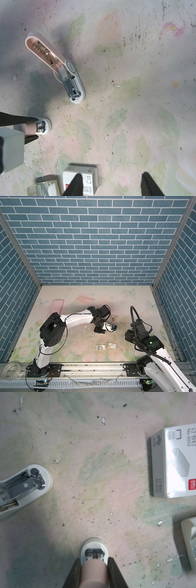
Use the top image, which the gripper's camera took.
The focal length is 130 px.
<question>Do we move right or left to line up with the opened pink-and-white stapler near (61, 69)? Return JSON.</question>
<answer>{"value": "left"}</answer>
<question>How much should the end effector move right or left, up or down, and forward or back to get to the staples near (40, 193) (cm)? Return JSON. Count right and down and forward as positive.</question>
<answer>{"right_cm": -13.0, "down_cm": 17.1, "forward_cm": 9.6}</answer>
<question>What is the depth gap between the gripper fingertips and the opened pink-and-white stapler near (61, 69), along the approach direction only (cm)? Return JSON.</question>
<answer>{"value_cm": 15.7}</answer>
